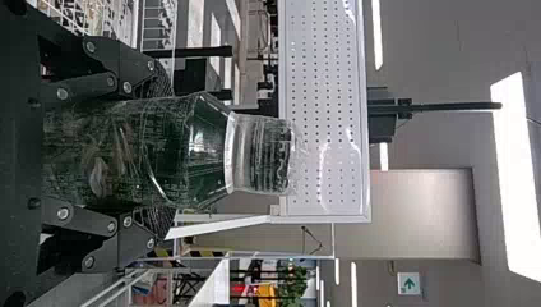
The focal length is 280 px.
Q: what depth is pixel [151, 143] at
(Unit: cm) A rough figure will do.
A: Approximately 12 centimeters
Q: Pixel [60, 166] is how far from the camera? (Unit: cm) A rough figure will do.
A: Approximately 13 centimeters
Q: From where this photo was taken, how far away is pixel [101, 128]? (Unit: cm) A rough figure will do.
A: Approximately 13 centimeters
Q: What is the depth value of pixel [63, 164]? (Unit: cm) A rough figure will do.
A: Approximately 13 centimeters
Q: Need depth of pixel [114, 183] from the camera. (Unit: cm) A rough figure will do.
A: Approximately 13 centimeters
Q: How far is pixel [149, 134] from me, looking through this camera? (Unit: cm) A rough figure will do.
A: Approximately 12 centimeters
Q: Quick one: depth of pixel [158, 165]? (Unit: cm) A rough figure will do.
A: Approximately 12 centimeters
